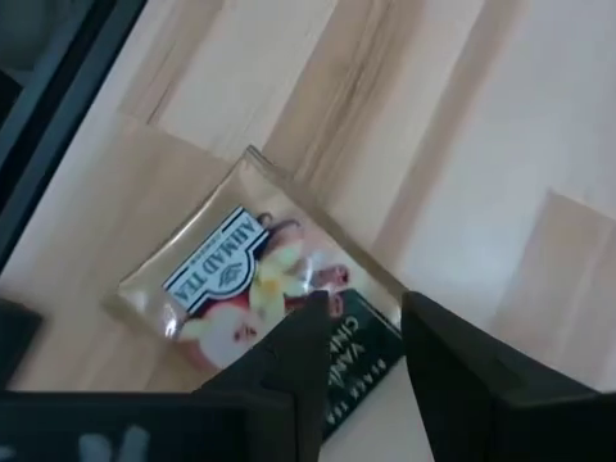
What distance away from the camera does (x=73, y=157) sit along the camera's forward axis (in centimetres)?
12.7

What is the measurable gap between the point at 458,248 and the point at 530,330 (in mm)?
32

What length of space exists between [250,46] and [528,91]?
0.290 feet

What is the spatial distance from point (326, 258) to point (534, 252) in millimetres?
64

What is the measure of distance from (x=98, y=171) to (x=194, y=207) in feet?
0.102

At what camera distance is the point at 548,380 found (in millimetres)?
60

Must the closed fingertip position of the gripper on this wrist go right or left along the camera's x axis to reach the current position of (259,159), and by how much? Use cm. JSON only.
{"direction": "left", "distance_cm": 2.9}

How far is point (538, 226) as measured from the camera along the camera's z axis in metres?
0.124

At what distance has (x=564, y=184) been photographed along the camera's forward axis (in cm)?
12.5

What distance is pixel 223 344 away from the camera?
0.116 m

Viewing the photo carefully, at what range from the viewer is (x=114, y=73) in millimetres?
129

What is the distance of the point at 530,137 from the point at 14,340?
16.4cm

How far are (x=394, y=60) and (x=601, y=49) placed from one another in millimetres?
68

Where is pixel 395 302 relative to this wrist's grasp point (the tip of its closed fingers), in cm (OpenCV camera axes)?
(1.1, 0.1, 1.2)

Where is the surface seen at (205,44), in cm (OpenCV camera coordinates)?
(-3.1, -5.8, 13.0)

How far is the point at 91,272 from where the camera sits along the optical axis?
0.123 metres

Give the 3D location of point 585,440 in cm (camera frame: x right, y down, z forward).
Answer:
(2.8, 2.1, 4.0)

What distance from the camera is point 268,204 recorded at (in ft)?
0.397

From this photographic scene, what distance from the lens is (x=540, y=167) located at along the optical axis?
0.126 meters

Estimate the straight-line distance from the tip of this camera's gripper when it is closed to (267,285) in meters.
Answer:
0.028

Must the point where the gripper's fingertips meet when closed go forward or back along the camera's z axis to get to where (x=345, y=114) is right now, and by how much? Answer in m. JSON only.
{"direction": "forward", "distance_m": 0.019}

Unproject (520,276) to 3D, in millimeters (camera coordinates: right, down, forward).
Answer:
(65, 14, 123)
